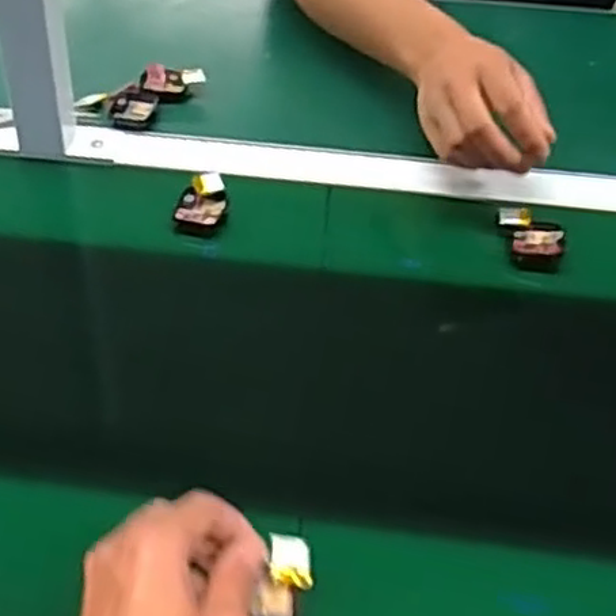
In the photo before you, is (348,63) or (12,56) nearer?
(12,56)

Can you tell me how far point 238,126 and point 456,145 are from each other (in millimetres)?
272

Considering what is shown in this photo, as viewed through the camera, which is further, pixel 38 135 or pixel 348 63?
pixel 348 63

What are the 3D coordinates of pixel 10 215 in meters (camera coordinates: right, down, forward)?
(-0.254, -0.079, 0.707)

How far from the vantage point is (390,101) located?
89.7cm

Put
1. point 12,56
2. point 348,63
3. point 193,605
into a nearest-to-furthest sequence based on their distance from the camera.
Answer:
point 193,605 < point 12,56 < point 348,63

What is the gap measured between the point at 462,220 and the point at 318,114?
264 mm

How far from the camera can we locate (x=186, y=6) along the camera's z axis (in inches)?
35.76

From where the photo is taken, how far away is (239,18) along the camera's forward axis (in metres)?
0.927

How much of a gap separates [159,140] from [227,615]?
456 mm

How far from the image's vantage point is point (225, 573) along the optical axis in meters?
0.381

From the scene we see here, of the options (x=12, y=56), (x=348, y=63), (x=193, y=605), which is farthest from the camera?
(x=348, y=63)

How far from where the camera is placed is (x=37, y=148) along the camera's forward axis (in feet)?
2.219

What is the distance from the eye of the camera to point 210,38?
902 millimetres

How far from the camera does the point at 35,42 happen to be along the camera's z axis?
2.014ft

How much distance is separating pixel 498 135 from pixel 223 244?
21.0 centimetres

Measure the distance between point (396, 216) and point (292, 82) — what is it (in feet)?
0.956

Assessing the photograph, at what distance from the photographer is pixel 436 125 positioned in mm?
660

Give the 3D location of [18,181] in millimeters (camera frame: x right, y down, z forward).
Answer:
(-244, -107, 700)

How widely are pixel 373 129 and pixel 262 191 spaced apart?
23.8 centimetres

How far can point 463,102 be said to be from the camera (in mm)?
640

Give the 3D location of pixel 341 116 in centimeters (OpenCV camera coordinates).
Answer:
(3.0, -19.2, 87.9)
